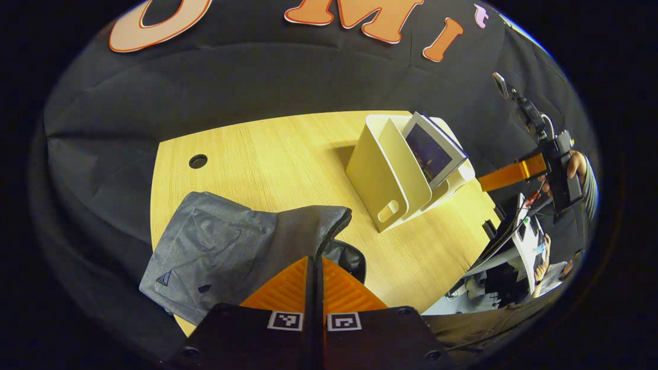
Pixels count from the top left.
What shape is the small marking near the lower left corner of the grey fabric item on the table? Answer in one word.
Triangle
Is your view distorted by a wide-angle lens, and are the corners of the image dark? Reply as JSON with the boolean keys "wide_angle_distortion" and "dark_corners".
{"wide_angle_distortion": true, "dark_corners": true}
is the wooden table at x=265, y=151 further away than 46 inches from cam
True or false?
false
Does point x=292, y=182 or the spot at x=218, y=246 sit farther from the camera?
point x=292, y=182
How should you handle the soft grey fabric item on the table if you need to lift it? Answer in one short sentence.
Pinch a fold of the fabric firmly and lift it slowly.
What's the depth to the bookshelf at x=376, y=176? Roughly is fine.
~17 inches
What's the distance from my viewpoint to point x=395, y=183? Roughly is fine.
~15 inches
